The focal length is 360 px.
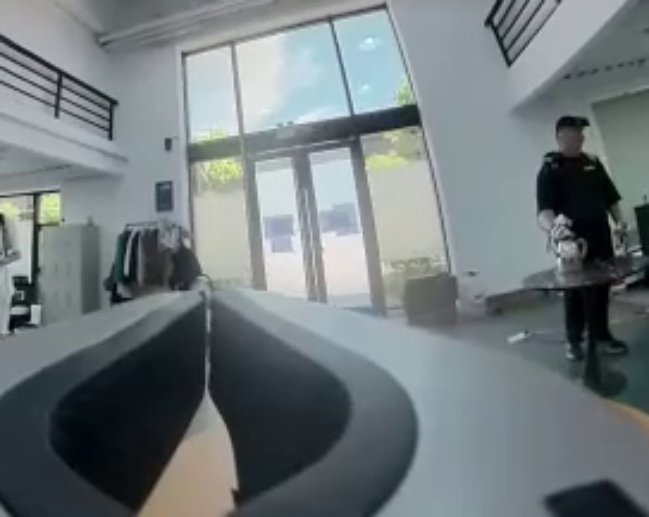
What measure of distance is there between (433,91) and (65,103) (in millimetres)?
4802

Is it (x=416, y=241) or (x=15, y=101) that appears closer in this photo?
(x=15, y=101)

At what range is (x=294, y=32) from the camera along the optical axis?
14.864ft

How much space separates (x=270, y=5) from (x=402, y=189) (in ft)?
10.474

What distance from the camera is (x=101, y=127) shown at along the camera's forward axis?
166.93 inches

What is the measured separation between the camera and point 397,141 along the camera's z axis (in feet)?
15.145

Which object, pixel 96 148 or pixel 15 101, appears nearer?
pixel 15 101

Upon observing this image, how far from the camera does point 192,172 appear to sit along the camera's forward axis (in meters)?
4.814

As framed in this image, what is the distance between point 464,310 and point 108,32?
6.126 metres

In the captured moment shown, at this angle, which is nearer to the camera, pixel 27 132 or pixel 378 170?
pixel 27 132

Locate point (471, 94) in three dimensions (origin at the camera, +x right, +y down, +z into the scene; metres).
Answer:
(1.927, -1.873, 4.250)

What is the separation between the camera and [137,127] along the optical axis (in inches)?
178.57

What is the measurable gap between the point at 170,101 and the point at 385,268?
146.50 inches

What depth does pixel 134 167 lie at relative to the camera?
15.052 feet

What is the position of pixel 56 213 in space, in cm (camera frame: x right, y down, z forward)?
(-424.6, -43.5, 482.0)

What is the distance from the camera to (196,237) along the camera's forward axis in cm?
488.8

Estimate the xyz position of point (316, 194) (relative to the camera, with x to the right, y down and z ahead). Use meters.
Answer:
(-0.093, -0.816, 4.748)

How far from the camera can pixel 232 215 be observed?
4.833m

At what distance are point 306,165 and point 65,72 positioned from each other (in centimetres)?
343.6

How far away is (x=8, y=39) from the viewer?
227.6cm

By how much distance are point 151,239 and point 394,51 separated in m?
4.154
